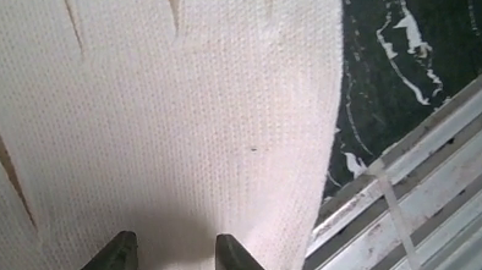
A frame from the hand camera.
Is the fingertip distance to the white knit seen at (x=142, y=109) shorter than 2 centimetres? No.
